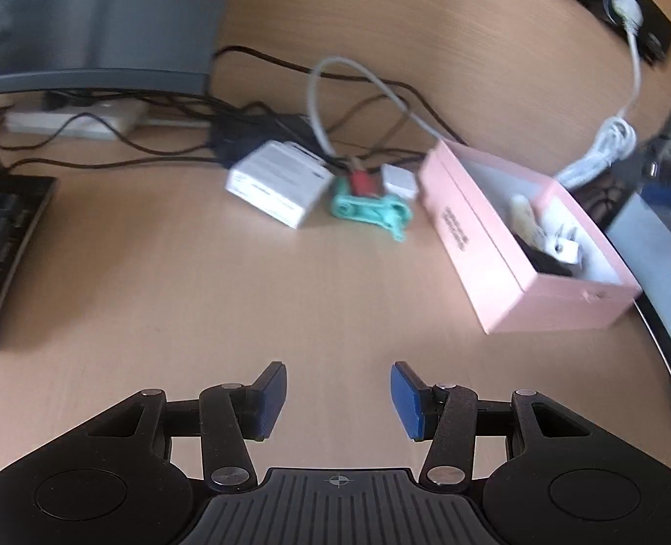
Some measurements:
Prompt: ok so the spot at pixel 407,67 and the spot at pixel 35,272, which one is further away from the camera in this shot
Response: spot at pixel 407,67

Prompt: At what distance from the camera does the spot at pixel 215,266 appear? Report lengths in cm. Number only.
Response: 24.4

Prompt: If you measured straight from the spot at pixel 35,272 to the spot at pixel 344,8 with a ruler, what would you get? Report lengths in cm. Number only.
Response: 37.0

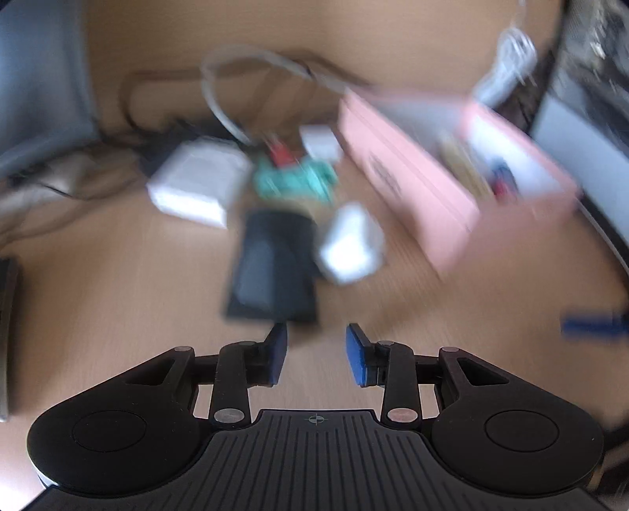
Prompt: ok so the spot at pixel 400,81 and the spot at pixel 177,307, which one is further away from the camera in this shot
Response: spot at pixel 400,81

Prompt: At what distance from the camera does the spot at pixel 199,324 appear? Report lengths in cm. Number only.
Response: 17.7

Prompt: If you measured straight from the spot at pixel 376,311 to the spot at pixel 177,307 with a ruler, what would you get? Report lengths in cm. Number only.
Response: 13.4

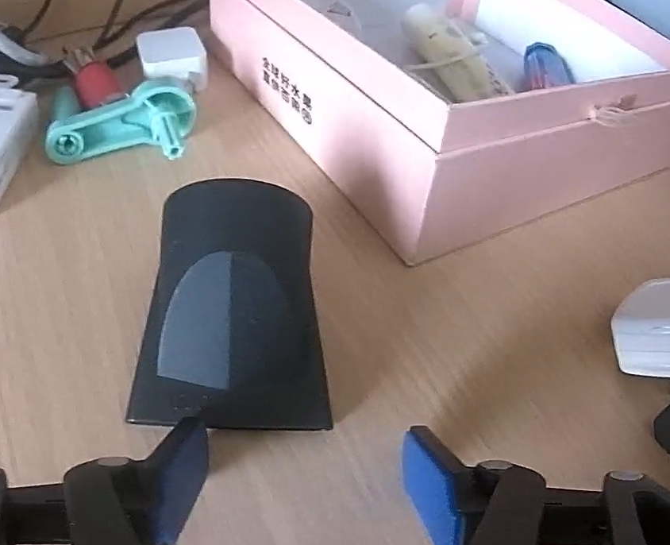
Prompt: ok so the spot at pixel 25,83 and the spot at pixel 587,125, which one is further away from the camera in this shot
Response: spot at pixel 25,83

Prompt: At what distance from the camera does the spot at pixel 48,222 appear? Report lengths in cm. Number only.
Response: 22.3

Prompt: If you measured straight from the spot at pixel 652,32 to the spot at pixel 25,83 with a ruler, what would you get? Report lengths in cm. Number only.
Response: 34.4

